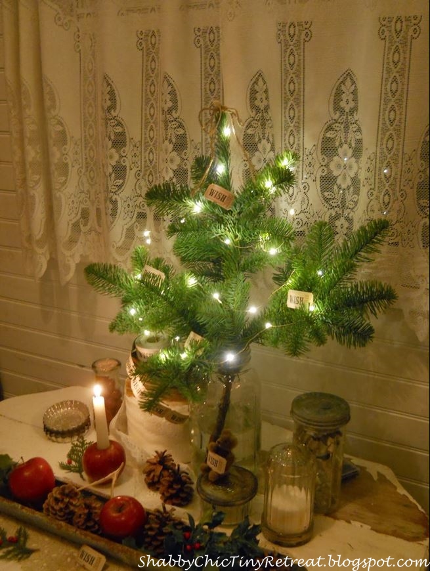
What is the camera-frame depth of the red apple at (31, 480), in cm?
100.5
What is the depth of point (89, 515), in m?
0.946
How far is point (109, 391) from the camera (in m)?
1.240
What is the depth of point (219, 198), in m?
0.918
